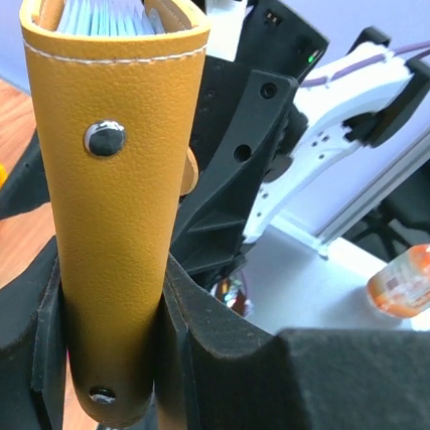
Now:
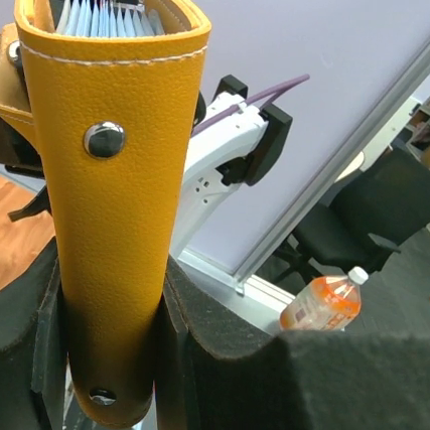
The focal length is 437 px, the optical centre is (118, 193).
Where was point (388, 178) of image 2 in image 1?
out of view
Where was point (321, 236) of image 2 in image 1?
[409, 196]
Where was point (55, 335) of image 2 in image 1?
on the gripper
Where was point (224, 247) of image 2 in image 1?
[314, 207]
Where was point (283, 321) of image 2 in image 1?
[371, 289]
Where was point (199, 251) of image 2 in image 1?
[282, 209]
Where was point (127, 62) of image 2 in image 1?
moved
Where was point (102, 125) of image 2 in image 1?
moved
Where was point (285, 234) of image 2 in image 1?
[383, 194]
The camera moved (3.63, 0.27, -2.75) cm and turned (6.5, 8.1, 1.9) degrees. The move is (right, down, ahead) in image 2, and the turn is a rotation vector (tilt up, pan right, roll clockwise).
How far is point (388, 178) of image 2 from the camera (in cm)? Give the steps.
In image 1: out of view, so can't triangulate
Depth ≈ 254.0 cm
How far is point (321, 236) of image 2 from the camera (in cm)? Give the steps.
In image 1: (409, 196)
Lens distortion: small
Corrected for the turn = (409, 196) rotated by (-6.5, -8.1, -1.9) degrees = (329, 236)
Parallax in x = 329 - 321 = 8 px, too small to triangulate
Depth ≈ 234.3 cm
